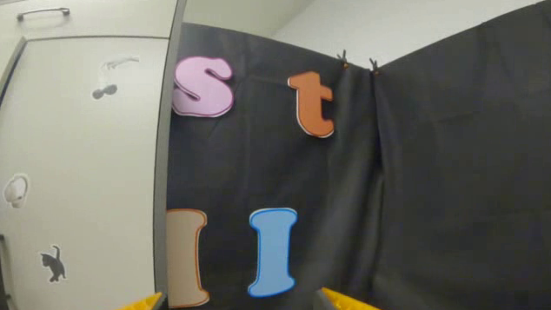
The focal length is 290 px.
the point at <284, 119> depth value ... 86.7cm
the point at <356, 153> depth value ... 93.0cm
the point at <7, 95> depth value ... 26.1cm
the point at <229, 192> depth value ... 75.0cm
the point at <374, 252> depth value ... 85.9cm
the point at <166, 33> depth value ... 39.7cm
